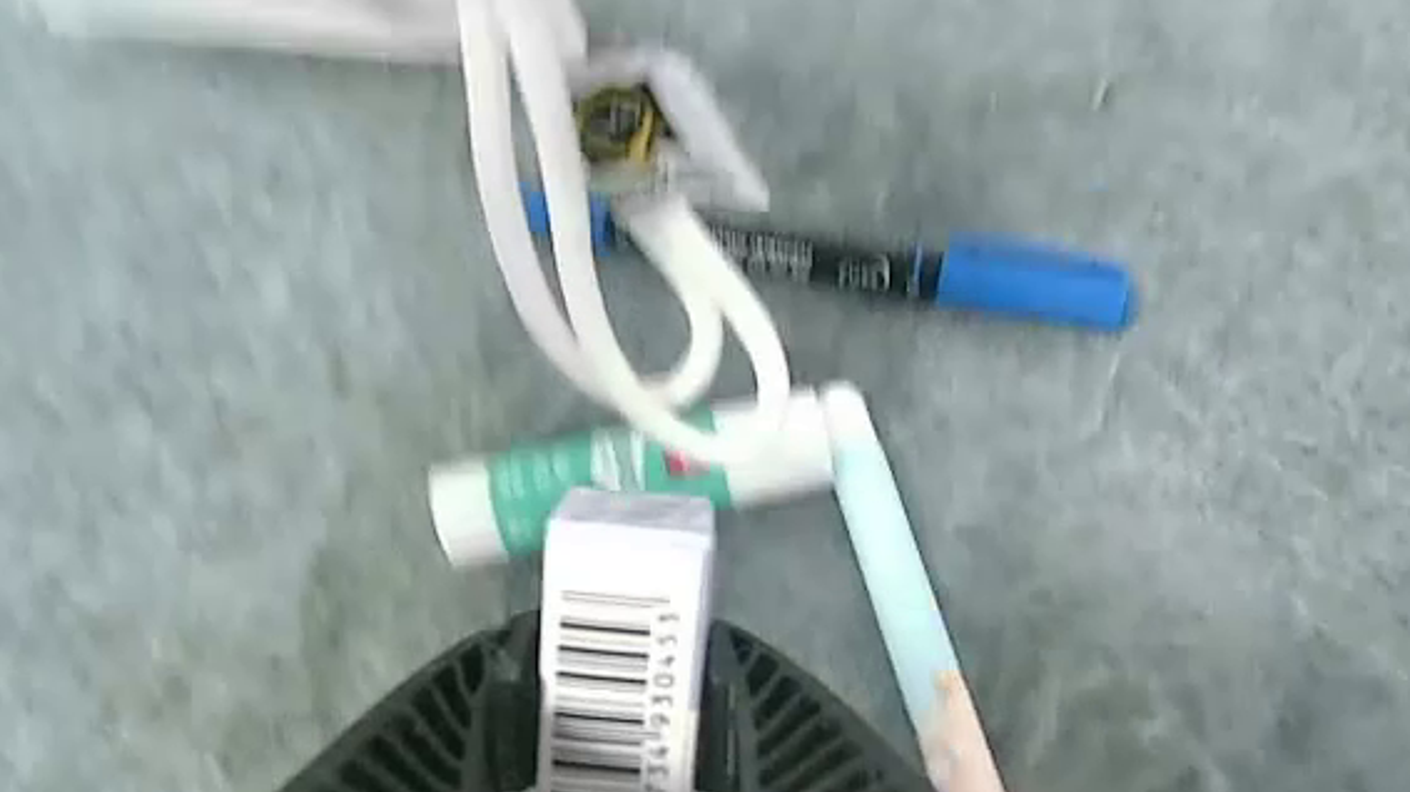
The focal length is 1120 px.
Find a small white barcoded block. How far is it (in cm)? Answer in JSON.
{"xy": [609, 733], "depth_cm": 12.3}
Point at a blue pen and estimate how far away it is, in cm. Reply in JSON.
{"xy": [870, 270], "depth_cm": 24.1}
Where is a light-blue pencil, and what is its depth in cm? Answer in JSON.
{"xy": [917, 658], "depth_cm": 21.7}
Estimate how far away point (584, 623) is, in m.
0.120
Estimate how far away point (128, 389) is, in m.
0.259
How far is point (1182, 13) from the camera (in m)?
0.262
